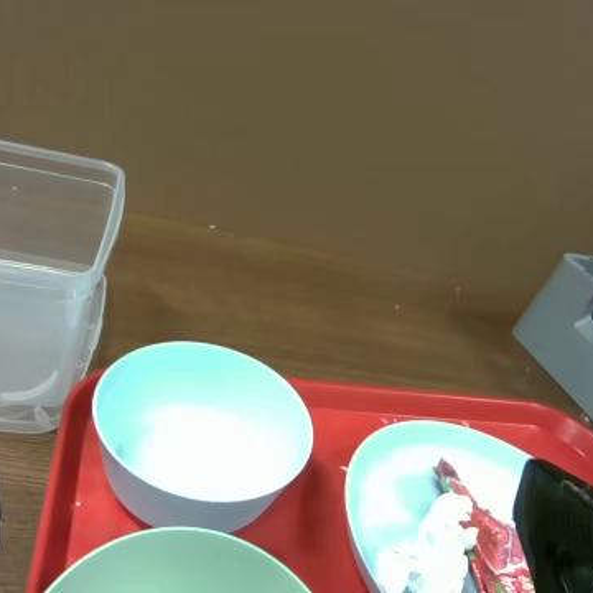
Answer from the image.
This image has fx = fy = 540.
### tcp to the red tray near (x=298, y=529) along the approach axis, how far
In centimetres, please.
Looking down the gripper's axis, the fingertips are behind the red tray near (x=298, y=529) by 13.8 cm.

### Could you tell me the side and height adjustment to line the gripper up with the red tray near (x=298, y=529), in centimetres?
Centering the claw on the red tray near (x=298, y=529) means moving it 2.1 cm right and 17.3 cm down.

